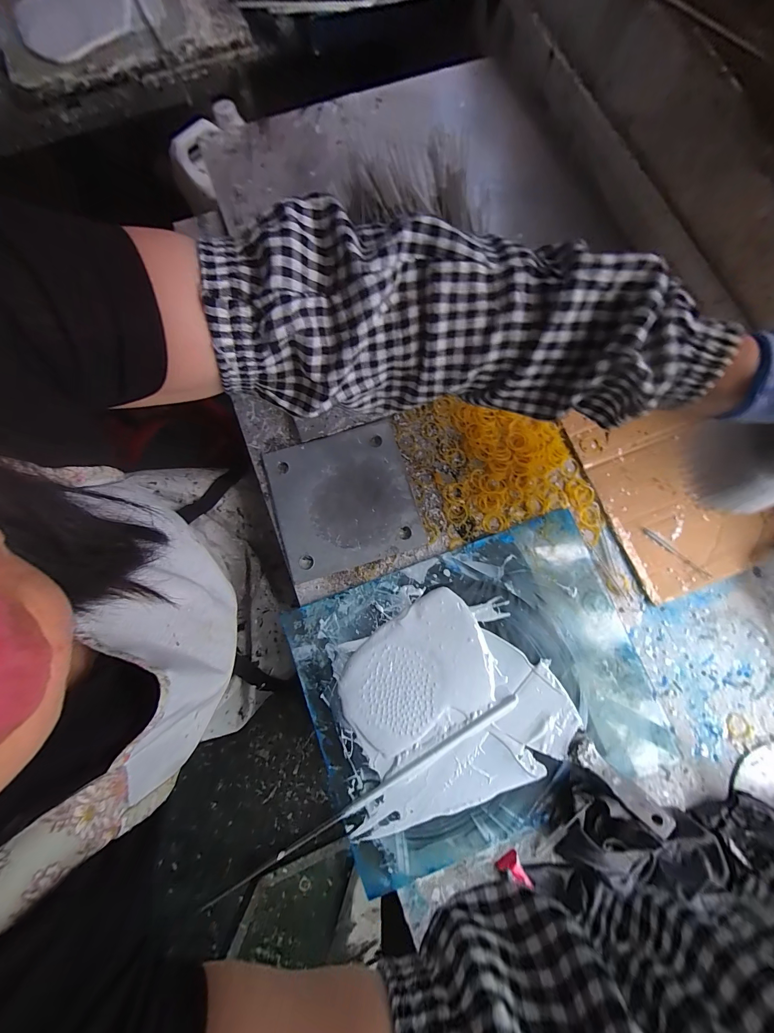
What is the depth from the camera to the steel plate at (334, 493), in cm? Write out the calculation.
Edge pixels: (275, 522), (408, 483)
Actual size across the view ≈ 19.8 cm
Apparent size = √((408 - 275)² + (522 - 483)²) = 139 px
Focal length ≈ 340 px
Distance = focal length × actual size / apparent size = 340 × 19.8 / 139 = 48.4 cm
